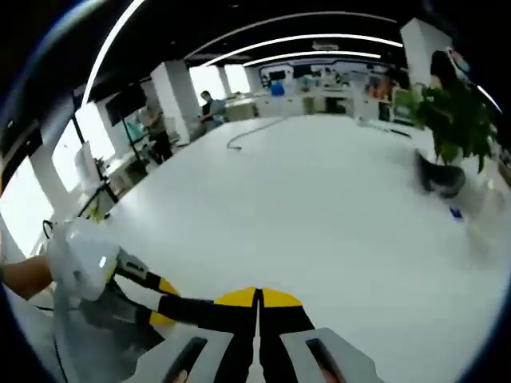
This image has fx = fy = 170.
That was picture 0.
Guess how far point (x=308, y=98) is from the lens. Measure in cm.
Its depth is about 244 cm.
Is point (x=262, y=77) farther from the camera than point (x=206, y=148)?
Yes.
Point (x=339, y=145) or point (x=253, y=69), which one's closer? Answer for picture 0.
Going with point (x=339, y=145).
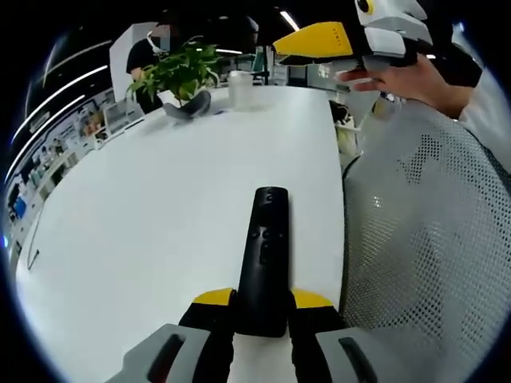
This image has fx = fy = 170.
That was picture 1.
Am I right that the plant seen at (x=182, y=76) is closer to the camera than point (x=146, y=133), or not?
Yes.
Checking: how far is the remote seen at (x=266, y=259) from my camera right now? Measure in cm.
Maybe 12 cm.
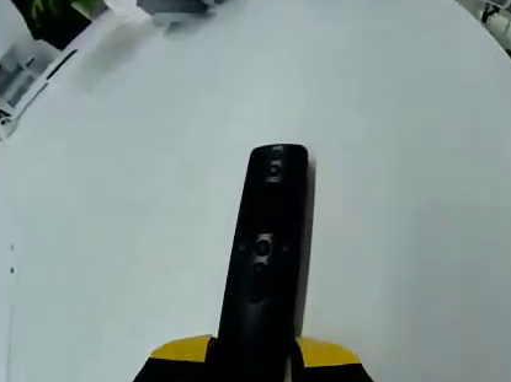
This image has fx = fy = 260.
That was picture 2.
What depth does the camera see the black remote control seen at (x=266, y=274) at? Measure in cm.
Around 12 cm.
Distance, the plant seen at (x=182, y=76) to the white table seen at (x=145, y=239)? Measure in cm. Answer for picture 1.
About 55 cm apart.
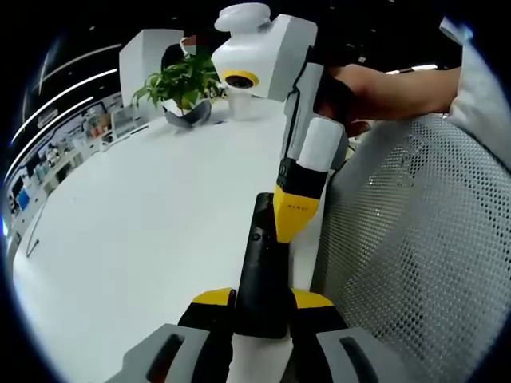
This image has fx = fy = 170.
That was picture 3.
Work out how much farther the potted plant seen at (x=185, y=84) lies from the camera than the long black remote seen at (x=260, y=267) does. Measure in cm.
Depth difference is 31 cm.
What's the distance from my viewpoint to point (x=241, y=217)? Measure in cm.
Somewhere near 19 cm.
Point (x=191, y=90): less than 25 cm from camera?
No.
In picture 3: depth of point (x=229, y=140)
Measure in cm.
Its depth is about 38 cm.
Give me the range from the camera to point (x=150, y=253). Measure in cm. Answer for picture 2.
About 16 cm from the camera.
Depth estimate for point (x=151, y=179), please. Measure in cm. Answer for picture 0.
Looks like 68 cm.
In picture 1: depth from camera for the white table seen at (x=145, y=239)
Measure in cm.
Approximately 16 cm.
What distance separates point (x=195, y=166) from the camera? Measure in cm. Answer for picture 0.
It's roughly 63 cm from the lens.
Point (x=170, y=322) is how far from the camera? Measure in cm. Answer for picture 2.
Approximately 14 cm.
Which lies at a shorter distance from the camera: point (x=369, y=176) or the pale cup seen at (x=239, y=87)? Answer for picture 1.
Point (x=369, y=176), I think.
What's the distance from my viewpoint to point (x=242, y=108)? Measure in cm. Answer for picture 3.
Point (x=242, y=108) sits about 50 cm away.
